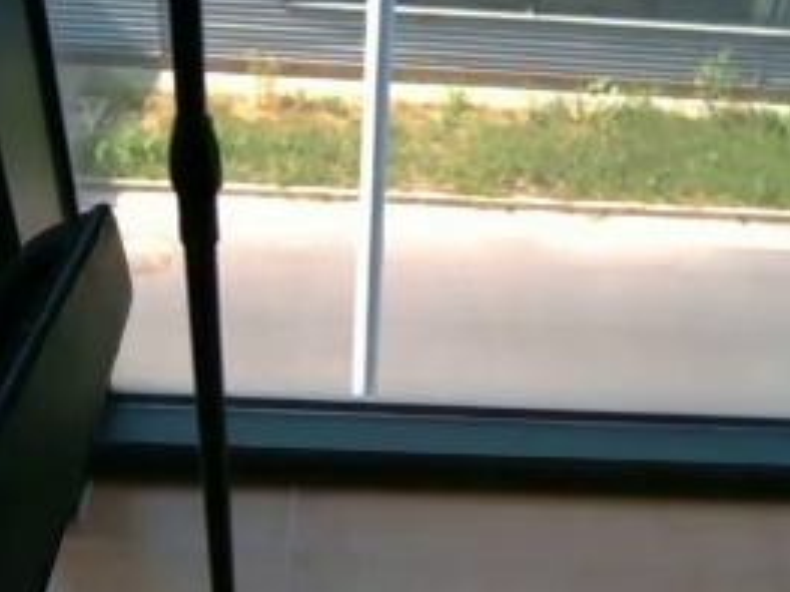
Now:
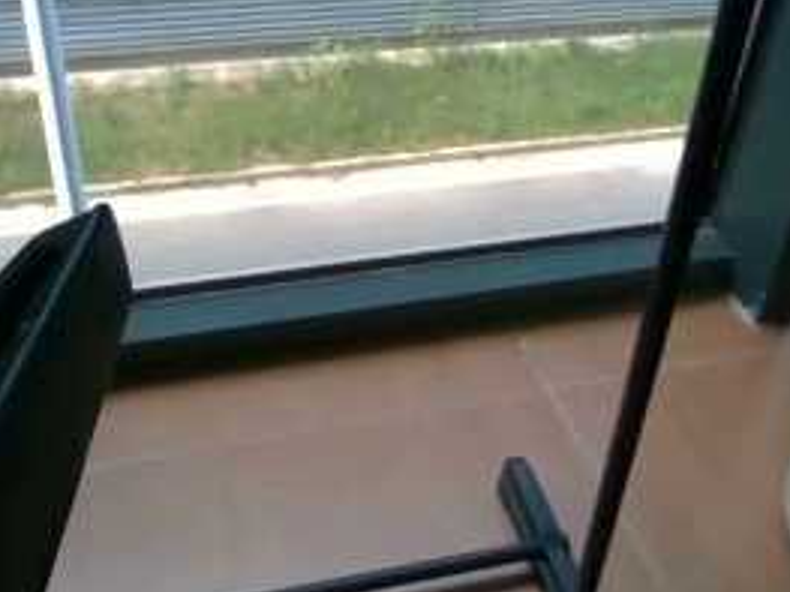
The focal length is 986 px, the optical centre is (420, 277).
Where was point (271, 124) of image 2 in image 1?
[538, 156]
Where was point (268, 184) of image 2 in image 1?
[527, 214]
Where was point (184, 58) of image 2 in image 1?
[464, 80]
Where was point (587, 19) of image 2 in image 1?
out of view
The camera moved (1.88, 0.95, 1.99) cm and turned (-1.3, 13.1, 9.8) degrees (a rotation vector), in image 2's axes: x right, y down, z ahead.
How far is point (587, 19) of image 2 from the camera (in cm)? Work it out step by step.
Same point in image 1: out of view, so can't triangulate
Depth: about 134.7 cm
